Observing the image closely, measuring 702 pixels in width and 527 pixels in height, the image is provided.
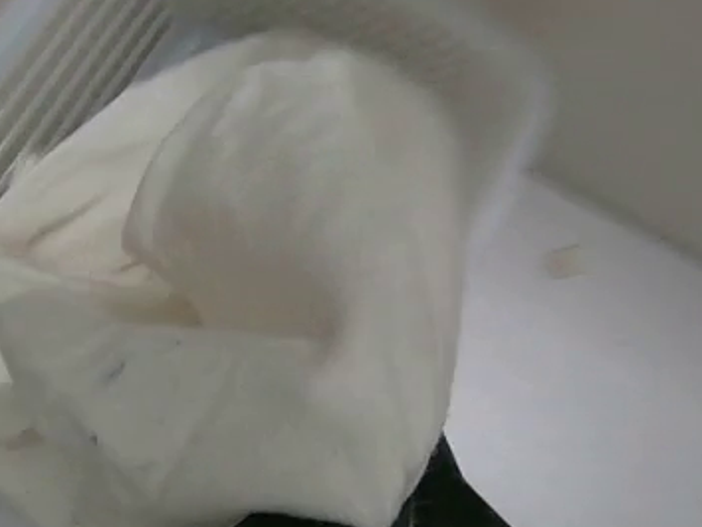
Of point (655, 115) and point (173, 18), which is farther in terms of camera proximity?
point (173, 18)

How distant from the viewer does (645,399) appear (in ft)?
1.657

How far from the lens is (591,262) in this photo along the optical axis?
0.532 metres

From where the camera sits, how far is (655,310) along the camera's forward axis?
526mm

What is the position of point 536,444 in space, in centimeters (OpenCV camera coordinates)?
(12.0, 11.7, 48.8)

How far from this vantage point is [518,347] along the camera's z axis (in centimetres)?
50.6

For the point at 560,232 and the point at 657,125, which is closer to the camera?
the point at 657,125

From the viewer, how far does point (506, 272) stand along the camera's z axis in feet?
1.713

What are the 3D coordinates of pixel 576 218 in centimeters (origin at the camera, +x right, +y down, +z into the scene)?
(15.8, -3.1, 54.1)

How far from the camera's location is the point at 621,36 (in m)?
0.430

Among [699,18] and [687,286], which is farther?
[687,286]

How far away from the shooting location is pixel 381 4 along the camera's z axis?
493 mm

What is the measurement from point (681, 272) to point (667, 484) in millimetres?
151

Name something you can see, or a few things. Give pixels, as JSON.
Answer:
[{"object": "mesh basket", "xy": [399, 28]}]

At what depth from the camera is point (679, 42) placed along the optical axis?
1.358 feet

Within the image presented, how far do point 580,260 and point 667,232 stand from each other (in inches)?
2.74

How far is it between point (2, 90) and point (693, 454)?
46.3 cm

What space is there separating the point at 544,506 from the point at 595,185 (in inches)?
8.75
